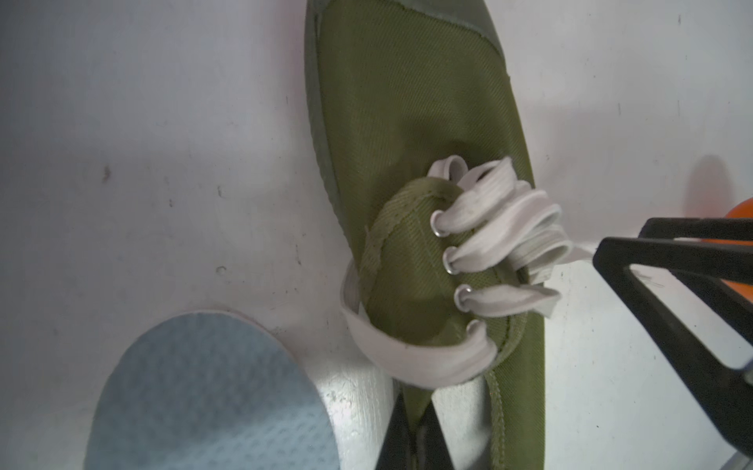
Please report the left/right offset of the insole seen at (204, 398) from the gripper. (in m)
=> With respect to the gripper tips, the lateral displacement of the insole seen at (204, 398) is 0.077m left.
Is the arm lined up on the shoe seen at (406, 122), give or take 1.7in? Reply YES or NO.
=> NO.
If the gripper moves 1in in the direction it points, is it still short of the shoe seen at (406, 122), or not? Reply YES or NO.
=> YES.
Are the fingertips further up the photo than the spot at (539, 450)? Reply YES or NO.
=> YES.
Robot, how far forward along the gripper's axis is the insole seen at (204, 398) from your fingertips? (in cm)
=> The fingertips would draw even with the insole seen at (204, 398) after a forward move of 0.8cm.
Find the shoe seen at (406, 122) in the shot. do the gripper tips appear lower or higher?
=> The gripper tips are lower in the shot.
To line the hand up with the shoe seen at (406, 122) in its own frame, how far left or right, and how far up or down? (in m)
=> The alignment correction needed for the shoe seen at (406, 122) in the gripper's own frame is 0.006m right and 0.082m up.
